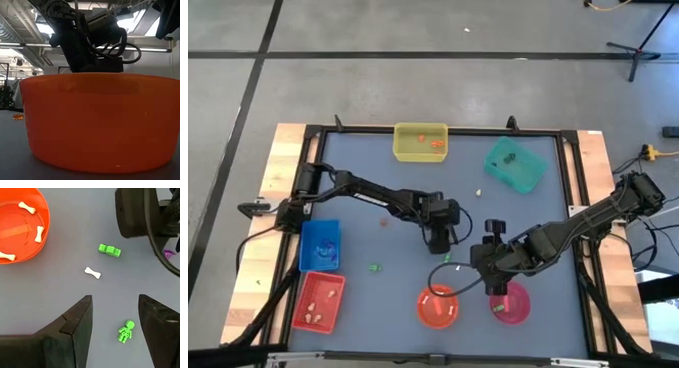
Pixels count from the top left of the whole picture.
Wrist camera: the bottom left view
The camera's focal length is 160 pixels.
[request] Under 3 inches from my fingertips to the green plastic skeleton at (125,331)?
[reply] no
